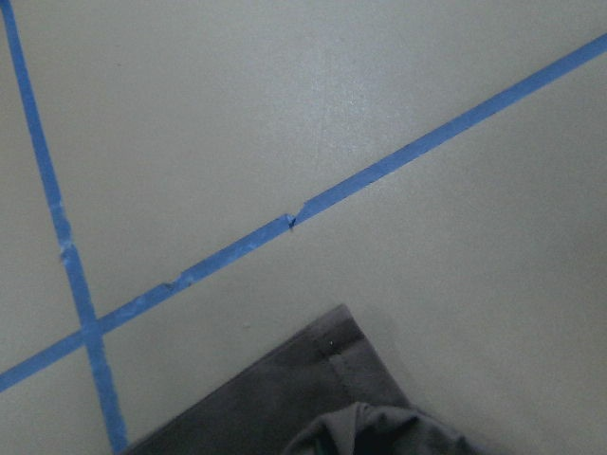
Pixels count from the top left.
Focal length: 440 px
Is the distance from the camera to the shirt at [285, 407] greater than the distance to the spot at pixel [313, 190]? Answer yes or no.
No
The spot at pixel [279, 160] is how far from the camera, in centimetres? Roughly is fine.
Maybe 27 centimetres.
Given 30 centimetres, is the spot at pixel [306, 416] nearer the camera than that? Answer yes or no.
Yes
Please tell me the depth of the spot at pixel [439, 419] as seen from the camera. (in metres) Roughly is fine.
0.19 metres.
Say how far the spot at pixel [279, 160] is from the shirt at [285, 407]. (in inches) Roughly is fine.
They're about 5 inches apart.
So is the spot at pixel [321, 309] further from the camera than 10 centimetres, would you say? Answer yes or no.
Yes
